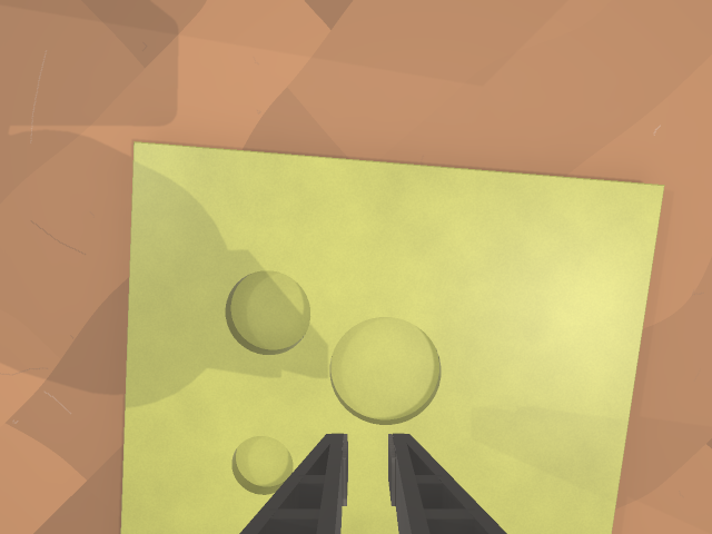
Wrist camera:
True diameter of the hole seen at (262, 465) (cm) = 2.6
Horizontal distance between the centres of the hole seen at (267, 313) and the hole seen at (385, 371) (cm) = 5.3
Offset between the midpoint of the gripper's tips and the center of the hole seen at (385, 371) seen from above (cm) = 0.9
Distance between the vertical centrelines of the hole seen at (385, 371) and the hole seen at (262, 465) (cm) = 6.6
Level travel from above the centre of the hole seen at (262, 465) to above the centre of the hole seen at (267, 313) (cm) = 6.5
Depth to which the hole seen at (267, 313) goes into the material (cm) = 0.8
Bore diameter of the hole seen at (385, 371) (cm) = 4.5
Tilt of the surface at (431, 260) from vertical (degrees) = 90
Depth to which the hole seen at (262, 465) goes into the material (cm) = 0.6
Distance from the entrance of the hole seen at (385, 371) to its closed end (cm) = 0.5
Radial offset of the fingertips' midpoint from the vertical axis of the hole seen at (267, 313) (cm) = 5.1
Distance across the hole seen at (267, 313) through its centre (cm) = 3.5
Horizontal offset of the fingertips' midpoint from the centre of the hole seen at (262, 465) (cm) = 5.7
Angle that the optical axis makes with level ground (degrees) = 84
